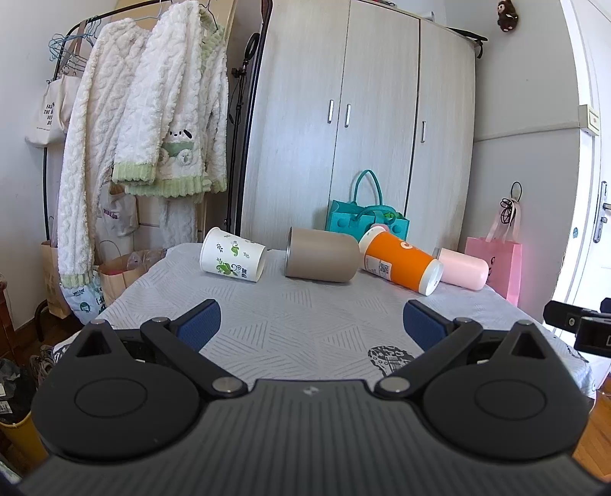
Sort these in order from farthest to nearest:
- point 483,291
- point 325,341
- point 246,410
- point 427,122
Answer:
point 427,122
point 483,291
point 325,341
point 246,410

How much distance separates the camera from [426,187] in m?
1.197

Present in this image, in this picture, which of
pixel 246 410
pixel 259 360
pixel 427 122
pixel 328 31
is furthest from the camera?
pixel 427 122

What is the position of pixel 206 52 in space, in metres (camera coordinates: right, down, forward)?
(-0.348, -0.619, 0.764)

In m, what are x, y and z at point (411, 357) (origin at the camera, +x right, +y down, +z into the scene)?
(0.101, 0.120, 0.253)

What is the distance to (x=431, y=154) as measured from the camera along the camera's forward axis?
116.5 centimetres

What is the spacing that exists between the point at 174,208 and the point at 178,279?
2.522 feet

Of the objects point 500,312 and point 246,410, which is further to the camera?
point 500,312

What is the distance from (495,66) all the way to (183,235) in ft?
5.353

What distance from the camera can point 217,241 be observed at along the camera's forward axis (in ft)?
1.216

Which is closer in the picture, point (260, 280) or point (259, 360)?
point (259, 360)

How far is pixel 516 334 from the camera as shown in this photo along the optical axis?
0.073 m

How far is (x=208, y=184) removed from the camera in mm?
837

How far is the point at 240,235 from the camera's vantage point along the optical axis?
1119 mm

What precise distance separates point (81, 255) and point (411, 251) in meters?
0.905

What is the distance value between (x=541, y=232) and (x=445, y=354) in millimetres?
1039

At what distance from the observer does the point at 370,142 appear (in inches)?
43.86

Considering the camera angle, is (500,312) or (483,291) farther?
(483,291)

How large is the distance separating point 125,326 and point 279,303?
182 mm

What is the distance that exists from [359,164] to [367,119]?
0.639 feet

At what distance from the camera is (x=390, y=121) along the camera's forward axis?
3.624ft

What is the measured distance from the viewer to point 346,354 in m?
0.250

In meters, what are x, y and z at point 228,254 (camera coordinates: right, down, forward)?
(-0.108, 0.024, 0.368)
